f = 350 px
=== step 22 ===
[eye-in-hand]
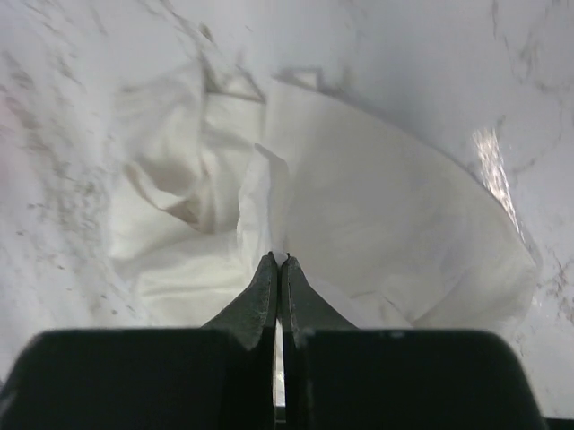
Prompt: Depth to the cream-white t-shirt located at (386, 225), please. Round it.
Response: approximately 28 cm

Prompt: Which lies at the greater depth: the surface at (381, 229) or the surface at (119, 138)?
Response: the surface at (119, 138)

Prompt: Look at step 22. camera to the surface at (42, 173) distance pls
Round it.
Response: approximately 44 cm

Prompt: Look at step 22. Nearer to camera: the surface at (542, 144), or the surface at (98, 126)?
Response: the surface at (542, 144)

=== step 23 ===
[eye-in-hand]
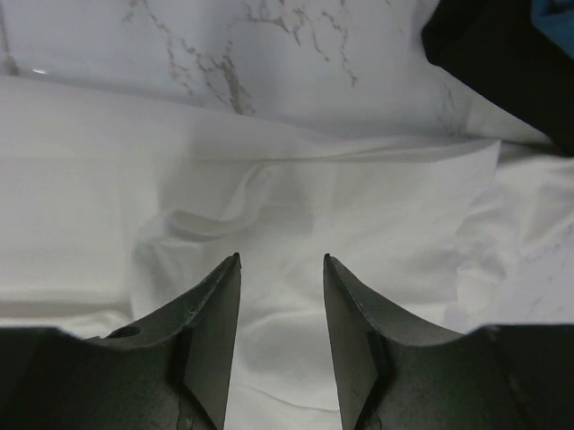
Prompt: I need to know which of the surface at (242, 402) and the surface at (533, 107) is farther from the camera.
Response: the surface at (242, 402)

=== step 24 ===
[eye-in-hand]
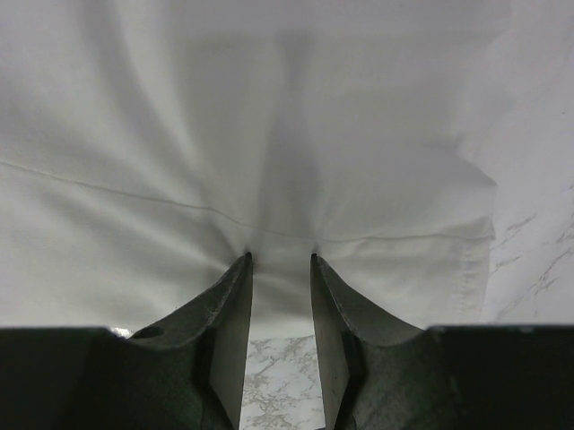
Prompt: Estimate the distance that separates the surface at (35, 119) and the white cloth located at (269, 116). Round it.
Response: approximately 7 cm

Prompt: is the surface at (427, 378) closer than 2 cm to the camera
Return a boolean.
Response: false

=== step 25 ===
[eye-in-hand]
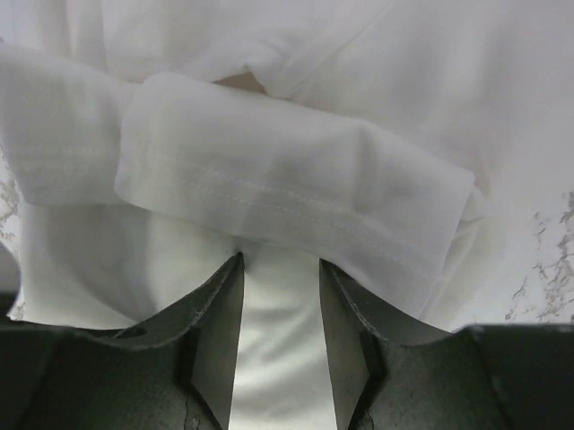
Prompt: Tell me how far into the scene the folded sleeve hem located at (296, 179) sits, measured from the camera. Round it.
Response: approximately 12 cm

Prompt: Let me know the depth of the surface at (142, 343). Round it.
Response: approximately 6 cm

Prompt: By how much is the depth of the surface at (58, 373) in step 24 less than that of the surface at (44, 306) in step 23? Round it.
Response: 13 cm

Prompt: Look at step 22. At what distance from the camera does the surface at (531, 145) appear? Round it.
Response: approximately 23 cm

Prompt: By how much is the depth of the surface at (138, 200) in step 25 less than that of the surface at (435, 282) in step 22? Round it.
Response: 14 cm

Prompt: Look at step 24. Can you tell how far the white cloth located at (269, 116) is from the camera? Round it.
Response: approximately 12 cm

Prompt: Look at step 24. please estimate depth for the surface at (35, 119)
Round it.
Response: approximately 10 cm

